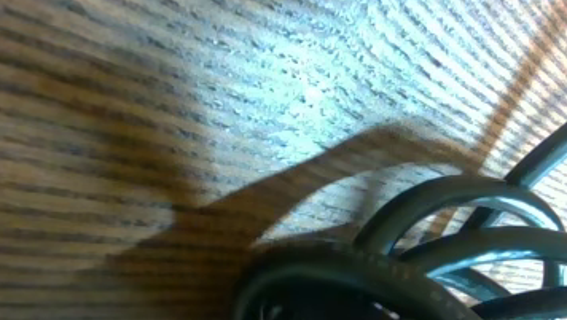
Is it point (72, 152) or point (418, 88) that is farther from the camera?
point (418, 88)

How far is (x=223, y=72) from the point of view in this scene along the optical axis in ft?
0.204

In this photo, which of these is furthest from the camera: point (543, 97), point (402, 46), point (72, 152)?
point (543, 97)

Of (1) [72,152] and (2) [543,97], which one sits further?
(2) [543,97]

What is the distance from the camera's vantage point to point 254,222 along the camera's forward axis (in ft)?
0.261

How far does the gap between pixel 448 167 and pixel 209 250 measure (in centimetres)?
5.2

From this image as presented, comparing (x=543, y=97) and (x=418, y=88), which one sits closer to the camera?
(x=418, y=88)

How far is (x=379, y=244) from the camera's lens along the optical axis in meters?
0.088

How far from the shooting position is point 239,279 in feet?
0.276

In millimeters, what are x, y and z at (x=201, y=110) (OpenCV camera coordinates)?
(-10, -6, 63)

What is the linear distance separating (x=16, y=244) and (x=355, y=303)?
43mm

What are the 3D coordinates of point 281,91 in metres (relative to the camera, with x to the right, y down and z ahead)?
(0.000, -0.009, 0.069)

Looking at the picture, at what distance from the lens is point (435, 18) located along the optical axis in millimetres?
78

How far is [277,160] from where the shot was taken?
0.246 feet

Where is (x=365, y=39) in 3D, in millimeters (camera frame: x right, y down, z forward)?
(11, -16, 72)

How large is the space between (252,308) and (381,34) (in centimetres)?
4.7

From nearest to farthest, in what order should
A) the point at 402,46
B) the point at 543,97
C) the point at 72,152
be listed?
the point at 72,152 → the point at 402,46 → the point at 543,97

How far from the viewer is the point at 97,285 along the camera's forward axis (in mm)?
69

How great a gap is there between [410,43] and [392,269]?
0.033 meters

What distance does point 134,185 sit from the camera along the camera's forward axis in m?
0.063

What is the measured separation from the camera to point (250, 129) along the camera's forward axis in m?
0.069

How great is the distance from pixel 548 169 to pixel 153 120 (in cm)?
9.0
